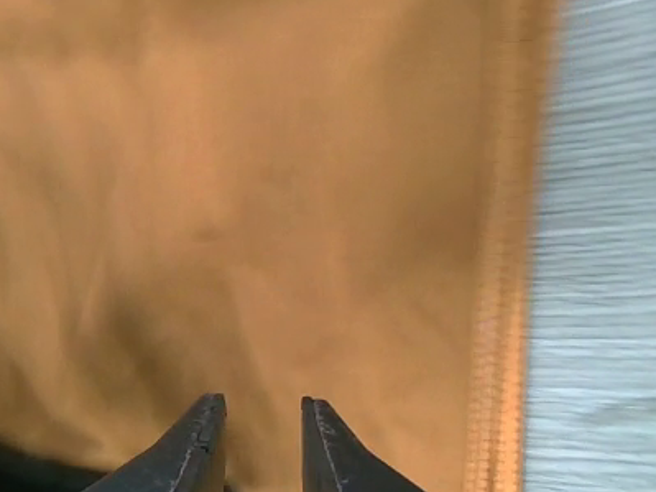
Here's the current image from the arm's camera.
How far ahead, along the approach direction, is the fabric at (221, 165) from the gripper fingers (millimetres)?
about 96 mm
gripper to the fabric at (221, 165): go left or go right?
left
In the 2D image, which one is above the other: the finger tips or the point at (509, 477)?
the finger tips
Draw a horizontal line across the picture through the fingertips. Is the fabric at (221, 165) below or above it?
above
